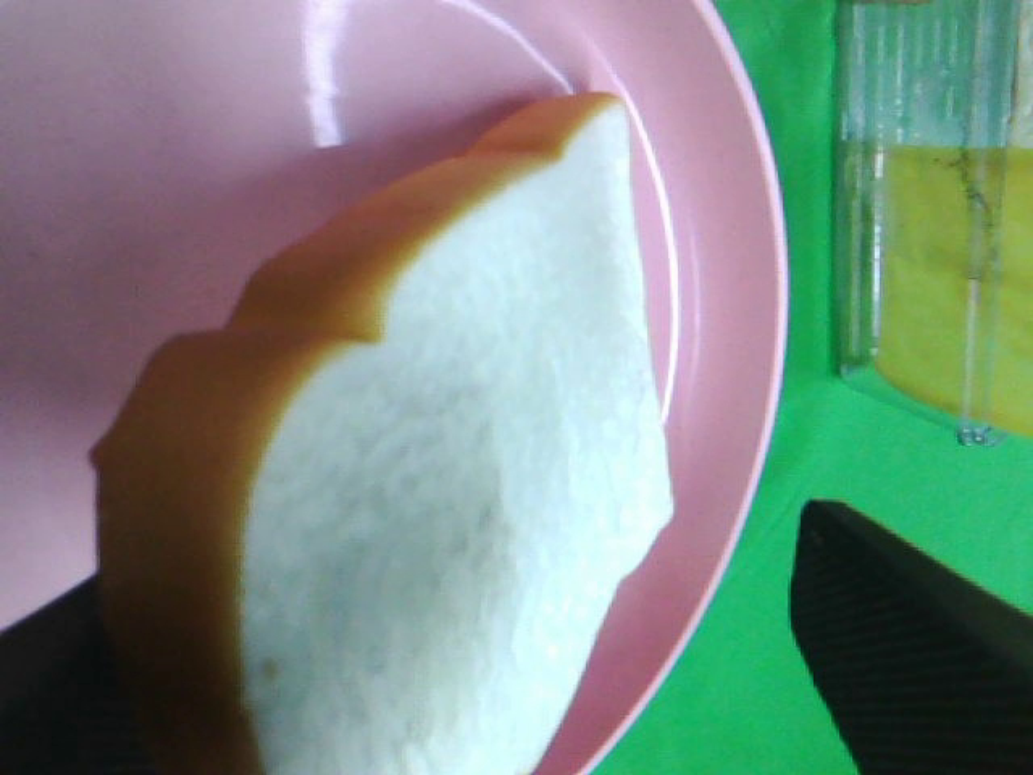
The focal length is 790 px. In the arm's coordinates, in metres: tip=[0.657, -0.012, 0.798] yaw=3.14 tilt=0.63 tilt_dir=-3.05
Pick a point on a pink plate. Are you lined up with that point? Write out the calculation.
Pink plate: pixel (181, 136)
Where the gripper would land if it went straight down: (512, 561)
Gap right in the picture ≈ -0.026 m
Gap up in the picture ≈ 0.060 m
Picture right, in the arm's axes = (cos(yaw), sin(yaw)) = (cos(3.14), sin(3.14)) = (-1.000, 0.002)
Picture up, in the arm's axes = (-sin(yaw), cos(yaw)) = (-0.002, -1.000)
Move = gap right × picture right + gap up × picture up = -0.026 × (-1.000, 0.002) + 0.060 × (-0.002, -1.000) = (0.026, -0.060) m
Target = tip + move = (0.657, -0.012) + (0.026, -0.060) = (0.683, -0.072) m
Distance to move = √(0.026² + (-0.060)²) = 0.065 m
Lined up (within 0.02 m)? 0.065 ≥ 0.02, so no
